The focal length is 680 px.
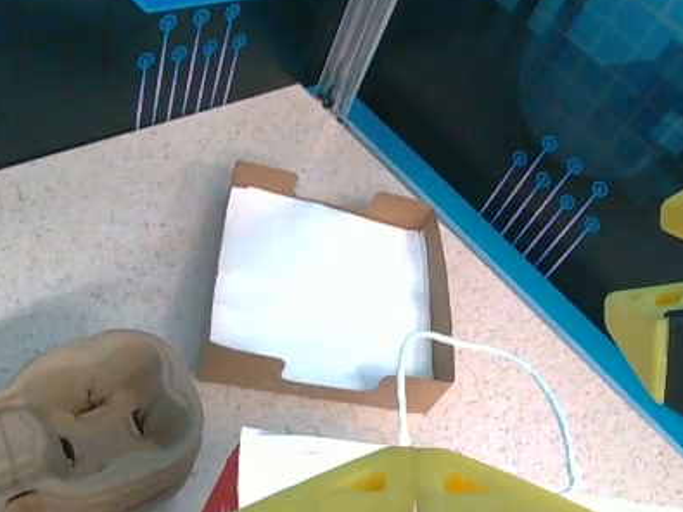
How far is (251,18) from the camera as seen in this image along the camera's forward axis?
0.703 meters

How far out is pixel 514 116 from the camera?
0.730 meters

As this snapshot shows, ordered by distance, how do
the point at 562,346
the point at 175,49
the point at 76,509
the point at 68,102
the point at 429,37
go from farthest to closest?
1. the point at 429,37
2. the point at 562,346
3. the point at 175,49
4. the point at 68,102
5. the point at 76,509

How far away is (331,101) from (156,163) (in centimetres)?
27.5

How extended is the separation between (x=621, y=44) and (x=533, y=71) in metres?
0.102

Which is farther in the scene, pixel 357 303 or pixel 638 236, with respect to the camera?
pixel 638 236

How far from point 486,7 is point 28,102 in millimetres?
456

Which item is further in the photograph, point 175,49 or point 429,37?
point 429,37

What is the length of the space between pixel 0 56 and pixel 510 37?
0.477m

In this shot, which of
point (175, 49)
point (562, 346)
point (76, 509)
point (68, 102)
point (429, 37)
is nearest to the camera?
point (76, 509)

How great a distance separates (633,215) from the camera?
67.2 centimetres

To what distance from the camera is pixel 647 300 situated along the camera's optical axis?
0.739 feet

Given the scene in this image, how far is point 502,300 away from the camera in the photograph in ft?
2.373

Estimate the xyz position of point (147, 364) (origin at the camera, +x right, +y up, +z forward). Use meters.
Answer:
(-0.127, -0.071, 0.461)

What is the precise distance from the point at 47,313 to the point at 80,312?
0.024 meters

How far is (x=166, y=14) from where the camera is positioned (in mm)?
625

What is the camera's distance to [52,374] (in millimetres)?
434

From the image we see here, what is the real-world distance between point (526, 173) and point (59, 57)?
481 mm

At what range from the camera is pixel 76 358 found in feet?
1.448

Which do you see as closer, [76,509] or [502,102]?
[76,509]

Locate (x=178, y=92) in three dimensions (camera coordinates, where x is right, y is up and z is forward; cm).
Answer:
(-16.7, 17.0, 71.2)

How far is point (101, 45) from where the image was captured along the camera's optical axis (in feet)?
1.977

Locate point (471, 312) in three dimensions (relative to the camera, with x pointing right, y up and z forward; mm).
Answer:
(136, -59, 697)
